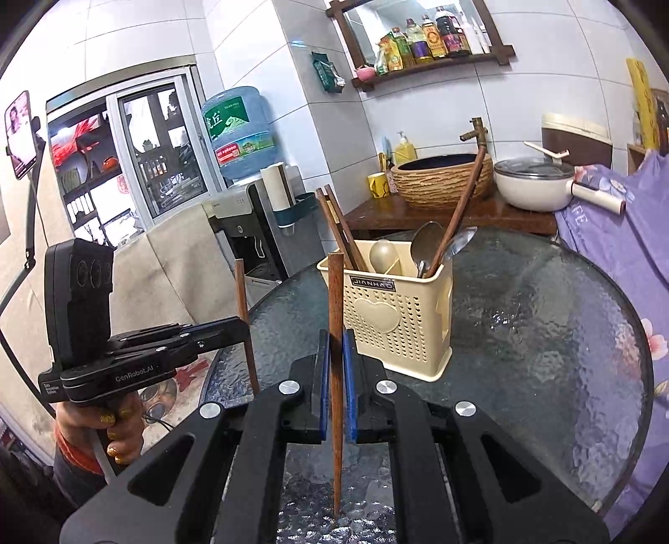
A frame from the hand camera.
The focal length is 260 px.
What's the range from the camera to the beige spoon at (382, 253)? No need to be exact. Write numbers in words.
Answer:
thirty centimetres
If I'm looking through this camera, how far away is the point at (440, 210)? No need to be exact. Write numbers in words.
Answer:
seventy-eight centimetres
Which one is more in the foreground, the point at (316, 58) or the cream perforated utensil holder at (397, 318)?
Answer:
the cream perforated utensil holder at (397, 318)
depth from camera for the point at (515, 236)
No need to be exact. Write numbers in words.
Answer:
fifty-two centimetres
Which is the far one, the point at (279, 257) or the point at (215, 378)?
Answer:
the point at (279, 257)
